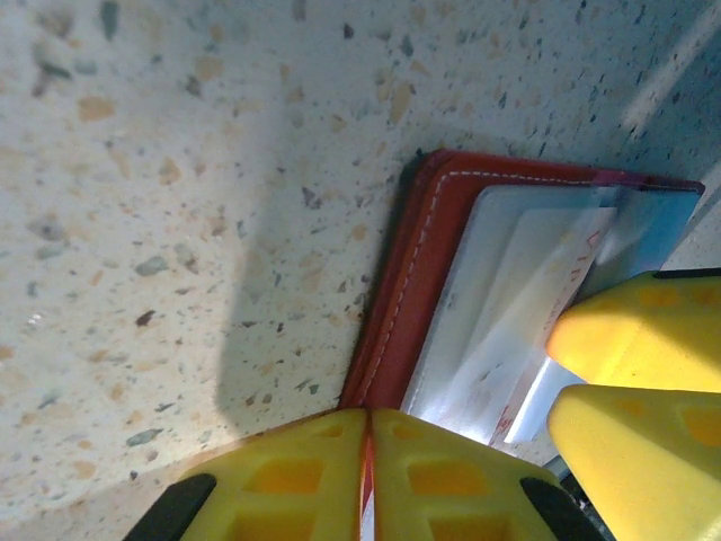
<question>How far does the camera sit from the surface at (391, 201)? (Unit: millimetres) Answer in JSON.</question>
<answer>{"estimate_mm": 71}</answer>
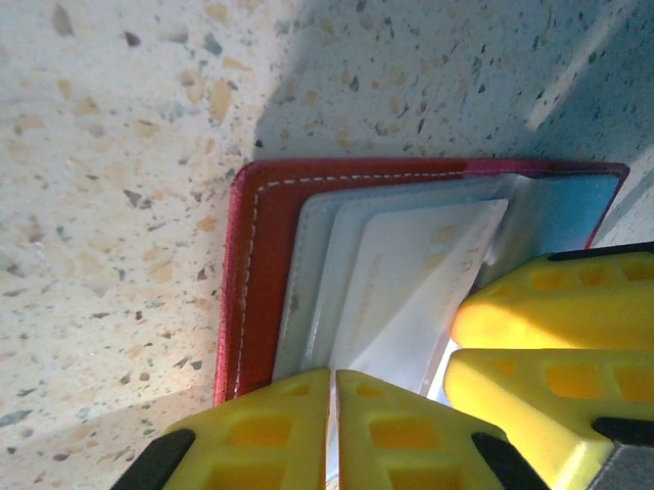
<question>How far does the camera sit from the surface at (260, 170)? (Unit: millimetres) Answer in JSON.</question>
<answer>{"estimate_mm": 64}</answer>
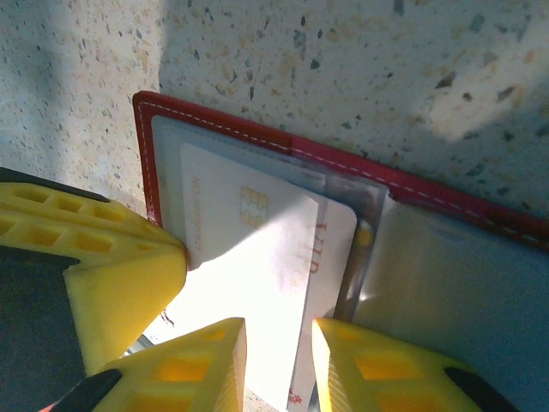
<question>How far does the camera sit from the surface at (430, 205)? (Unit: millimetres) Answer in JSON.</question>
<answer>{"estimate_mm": 64}</answer>
